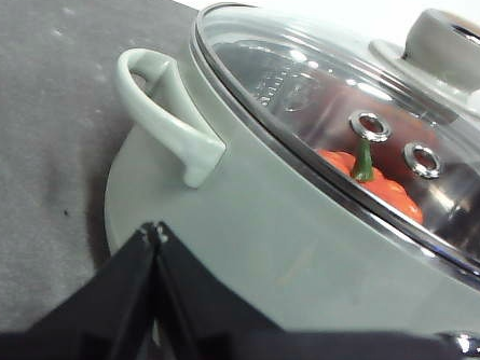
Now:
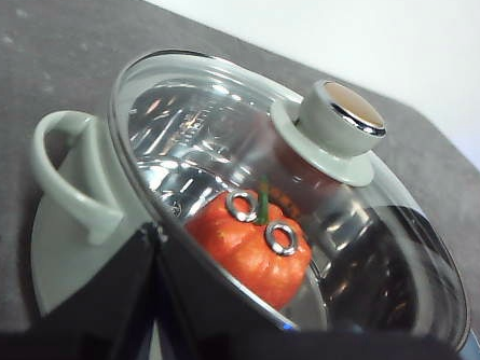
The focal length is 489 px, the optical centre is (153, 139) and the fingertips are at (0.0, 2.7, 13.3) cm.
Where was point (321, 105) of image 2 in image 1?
[439, 27]
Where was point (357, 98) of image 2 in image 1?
[474, 25]
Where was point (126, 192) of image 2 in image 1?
[227, 120]
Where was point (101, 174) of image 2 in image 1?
[193, 106]
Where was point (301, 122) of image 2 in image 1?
[411, 55]
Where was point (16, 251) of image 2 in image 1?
[85, 226]
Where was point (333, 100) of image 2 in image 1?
[452, 22]
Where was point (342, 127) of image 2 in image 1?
[467, 49]
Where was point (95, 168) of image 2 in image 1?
[185, 100]
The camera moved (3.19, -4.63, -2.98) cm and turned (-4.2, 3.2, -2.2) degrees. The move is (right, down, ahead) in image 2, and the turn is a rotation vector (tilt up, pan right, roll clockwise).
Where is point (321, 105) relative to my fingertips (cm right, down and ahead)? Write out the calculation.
In image 1: (439, 27)
Lens distortion: small
Without the rotation = (439, 27) rotated by (4.2, -3.2, 2.2) degrees = (413, 3)
Disparity in y = 3 − 105 = -102 px
Pixels from centre = 3 − 139 = -136 px
Depth = (focal length × move down − pixels from centre × move ahead) ÷ disparity = (489 × (-4.63) − (-136) × (-2.98)) ÷ (-102) = (-2264.07 − 405.28) ÷ (-102) = -2669.35 ÷ (-102) = 26.2 cm
Right of the camera = (x − centre x) × depth ÷ focal length = (321 − 153) × 26.2 ÷ 489 = 9.0 cm
Down from the camera = (y − centre y) × depth ÷ focal length = (105 − 139) × 26.2 ÷ 489 = -1.8 cm
Offset = (right, down, depth) − fingertips = (9.0, -1.8, 26.2) − (0.0, 2.7, 13.3) = (9.0, -4.5, 12.9) cm
Between the fingers? no
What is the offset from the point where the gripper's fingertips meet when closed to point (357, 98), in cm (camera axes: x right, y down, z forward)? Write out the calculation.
In image 1: (474, 25)
Lens distortion: small
Without the rotation = (474, 25) rotated by (4.2, -3.2, 2.2) degrees = (446, 3)
Disparity in y = 3 − 98 = -95 px
Pixels from centre = 3 − 139 = -136 px
Depth = (focal length × move down − pixels from centre × move ahead) ÷ disparity = (489 × (-4.63) − (-136) × (-2.98)) ÷ (-95) = (-2264.07 − 405.28) ÷ (-95) = -2669.35 ÷ (-95) = 28.1 cm
Right of the camera = (x − centre x) × depth ÷ focal length = (357 − 153) × 28.1 ÷ 489 = 11.7 cm
Down from the camera = (y − centre y) × depth ÷ focal length = (98 − 139) × 28.1 ÷ 489 = -2.4 cm
Offset = (right, down, depth) − fingertips = (11.7, -2.4, 28.1) − (0.0, 2.7, 13.3) = (11.7, -5.1, 14.8) cm
Between the fingers? no
